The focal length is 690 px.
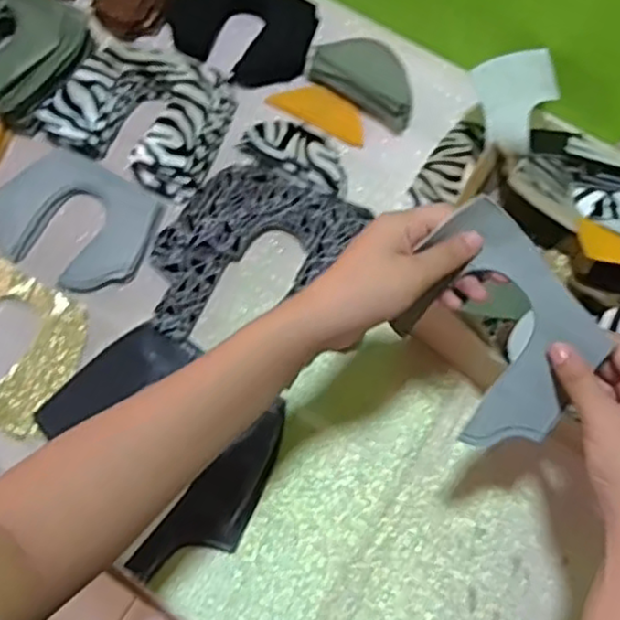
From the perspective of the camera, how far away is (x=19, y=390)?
61.8cm

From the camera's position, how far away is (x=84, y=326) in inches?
24.93

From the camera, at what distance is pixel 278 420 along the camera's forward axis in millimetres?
592

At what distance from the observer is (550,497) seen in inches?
22.92

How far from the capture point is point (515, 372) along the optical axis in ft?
1.399

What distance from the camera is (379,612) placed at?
0.553 metres

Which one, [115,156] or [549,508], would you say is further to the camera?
[115,156]

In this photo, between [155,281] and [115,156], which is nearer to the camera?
[155,281]

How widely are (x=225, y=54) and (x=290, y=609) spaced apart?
556 millimetres

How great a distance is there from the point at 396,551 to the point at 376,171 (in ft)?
1.178

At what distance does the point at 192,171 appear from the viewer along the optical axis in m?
0.658

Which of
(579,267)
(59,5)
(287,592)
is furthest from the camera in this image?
(59,5)

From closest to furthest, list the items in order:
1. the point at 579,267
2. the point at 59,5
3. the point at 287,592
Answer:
the point at 287,592, the point at 579,267, the point at 59,5

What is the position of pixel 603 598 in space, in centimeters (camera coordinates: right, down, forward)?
(16.0, 15.7, 38.0)

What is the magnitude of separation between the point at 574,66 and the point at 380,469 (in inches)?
17.13

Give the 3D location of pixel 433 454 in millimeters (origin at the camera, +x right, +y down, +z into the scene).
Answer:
(107, 122, 598)

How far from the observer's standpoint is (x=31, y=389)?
61.7 centimetres

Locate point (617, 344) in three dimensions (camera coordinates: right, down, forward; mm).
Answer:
(184, 20, 404)

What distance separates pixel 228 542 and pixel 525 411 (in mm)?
273

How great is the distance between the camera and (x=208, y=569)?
1.859 ft

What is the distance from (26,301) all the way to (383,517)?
37.0 centimetres

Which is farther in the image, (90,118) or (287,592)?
(90,118)

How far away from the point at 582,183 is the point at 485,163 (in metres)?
0.120
